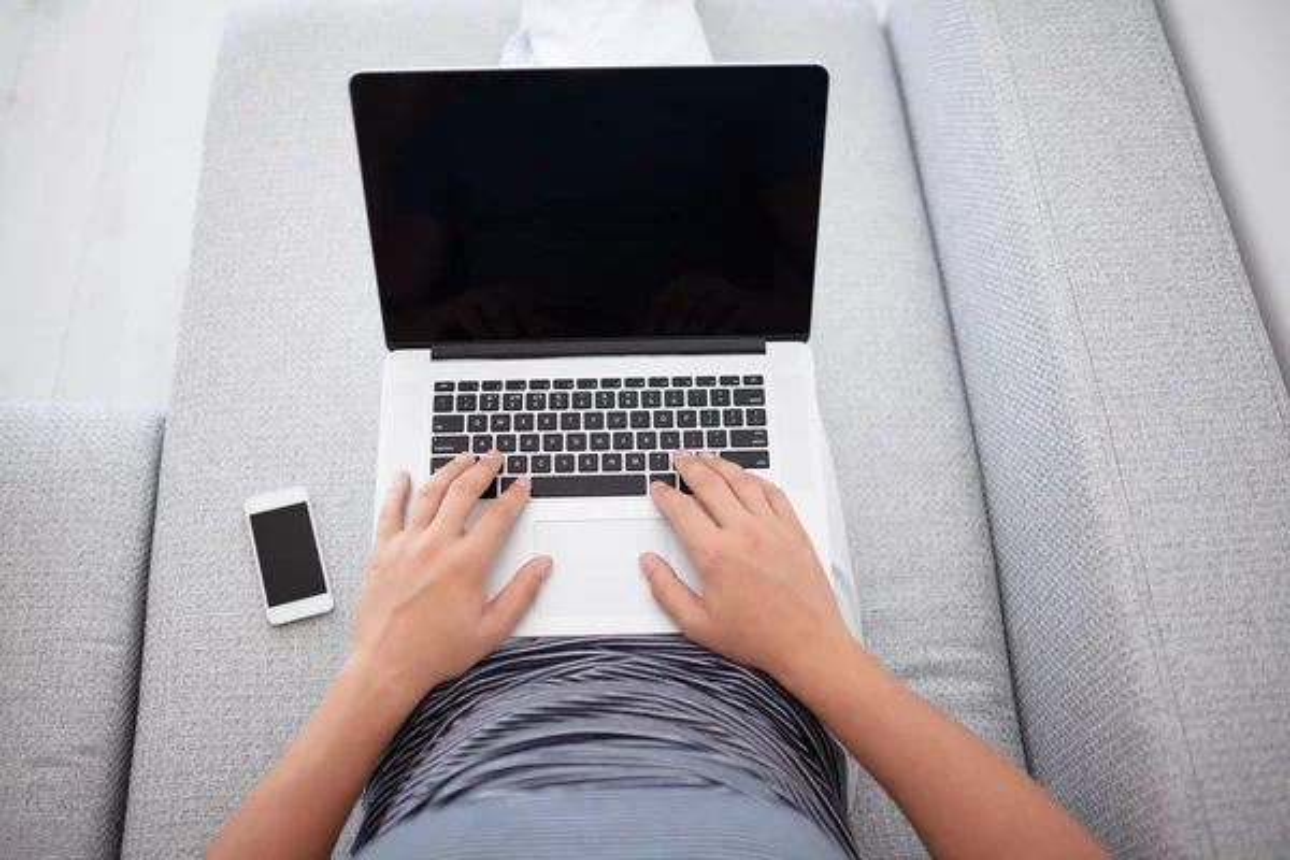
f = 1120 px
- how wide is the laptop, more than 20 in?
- No.
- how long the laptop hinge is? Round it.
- About 11 in.
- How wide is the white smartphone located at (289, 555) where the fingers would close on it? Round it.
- About 2 in.
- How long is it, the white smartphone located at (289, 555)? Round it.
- About 4 in.
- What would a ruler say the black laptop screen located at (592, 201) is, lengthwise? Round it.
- About 14 in.
